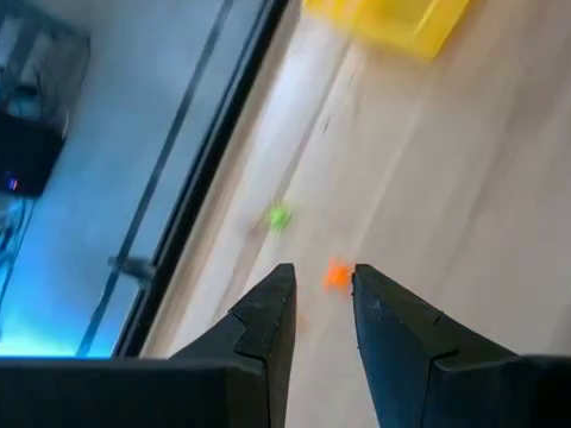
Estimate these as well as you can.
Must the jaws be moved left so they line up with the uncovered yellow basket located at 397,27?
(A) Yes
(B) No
B
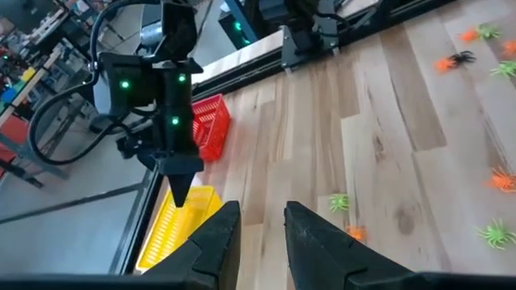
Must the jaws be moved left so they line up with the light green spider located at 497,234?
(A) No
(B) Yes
A
